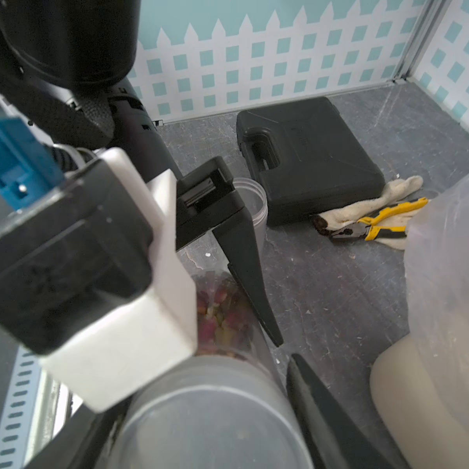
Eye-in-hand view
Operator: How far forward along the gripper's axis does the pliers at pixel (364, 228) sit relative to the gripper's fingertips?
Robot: Around 301 mm forward.
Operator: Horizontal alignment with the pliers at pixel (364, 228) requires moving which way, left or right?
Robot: Right for the pliers at pixel (364, 228).
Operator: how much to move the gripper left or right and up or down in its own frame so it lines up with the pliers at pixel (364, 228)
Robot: The gripper should go 233 mm right and 95 mm down.
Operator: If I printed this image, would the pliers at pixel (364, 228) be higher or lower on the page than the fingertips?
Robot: In the image, the pliers at pixel (364, 228) appears higher than the fingertips.
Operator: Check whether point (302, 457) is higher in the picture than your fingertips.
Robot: No.
